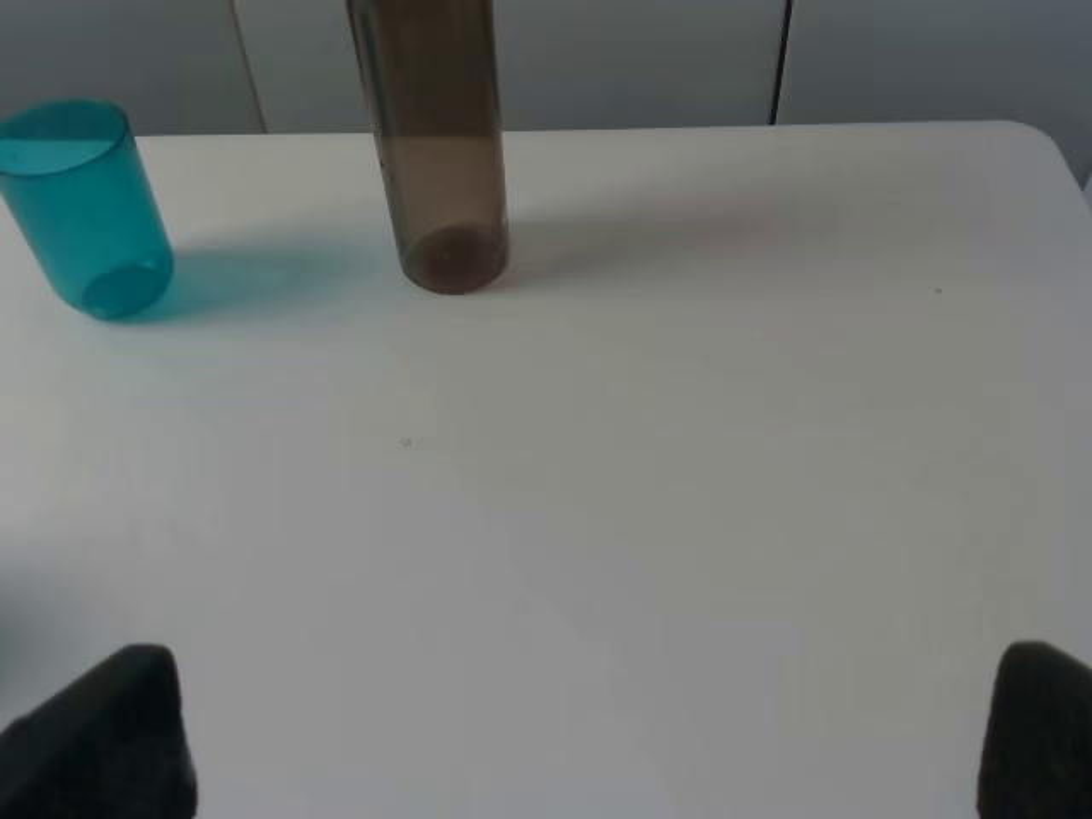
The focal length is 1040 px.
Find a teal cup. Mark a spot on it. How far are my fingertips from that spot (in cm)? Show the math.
Where the fingertips would meet: pixel (571, 670), depth: about 12.0 cm
Teal cup: pixel (82, 205), depth: about 50.3 cm
Forward = object depth - fingertip depth = 50.3 - 12.0 = 38.3 cm
Right of the fingertips: about -22.6 cm
Down from the fingertips: about -12.9 cm
Straight-line distance = sqrt(forward^2 + right^2 + down^2) = sqrt(38.3^2 + (-22.6)^2 + (-12.9)^2) = 46.3 cm
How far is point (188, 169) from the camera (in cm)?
64.5
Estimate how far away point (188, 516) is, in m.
0.462
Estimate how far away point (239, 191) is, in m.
0.630
